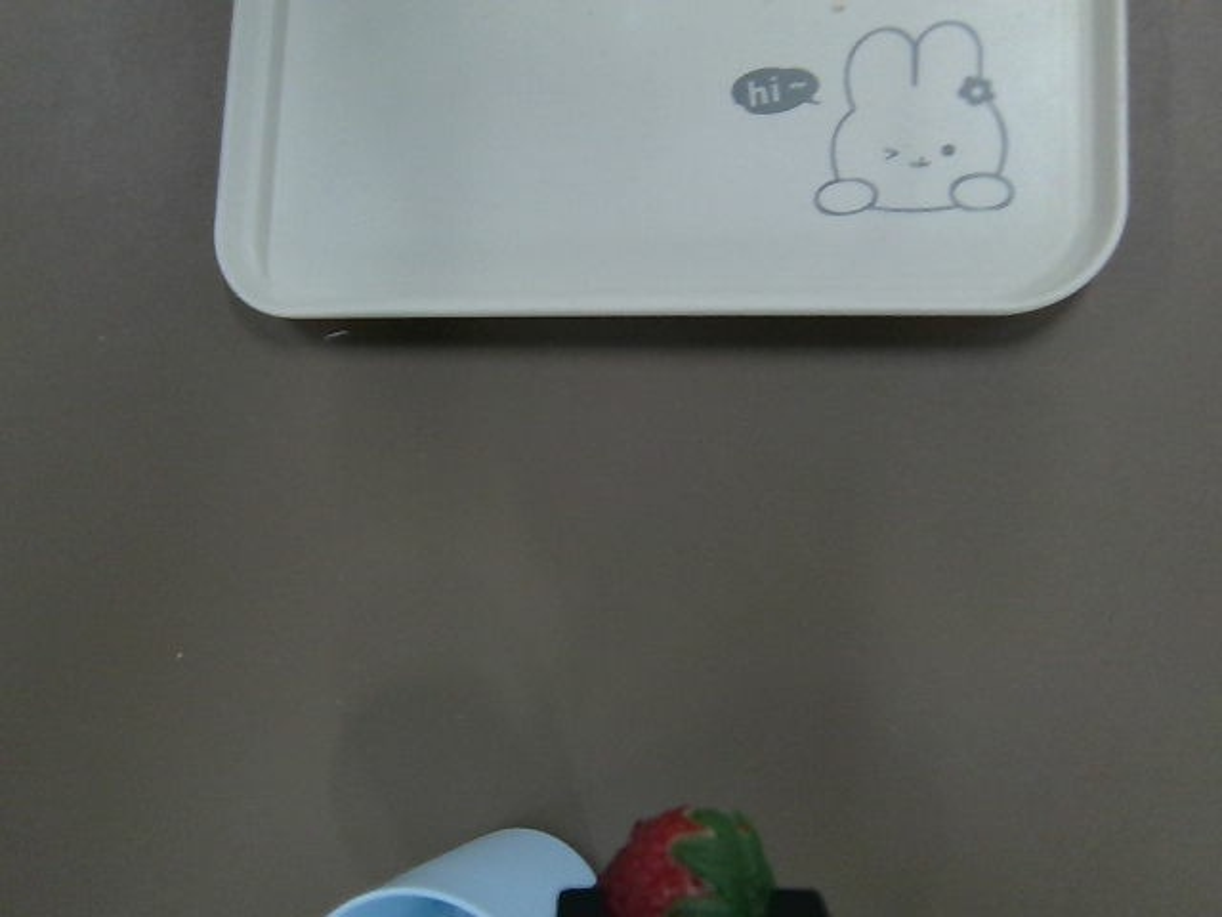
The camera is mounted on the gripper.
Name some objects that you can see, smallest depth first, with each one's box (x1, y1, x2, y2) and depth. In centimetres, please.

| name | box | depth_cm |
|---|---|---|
| light blue cup | [330, 829, 594, 917] | 24.5 |
| white tray | [216, 0, 1127, 317] | 32.9 |

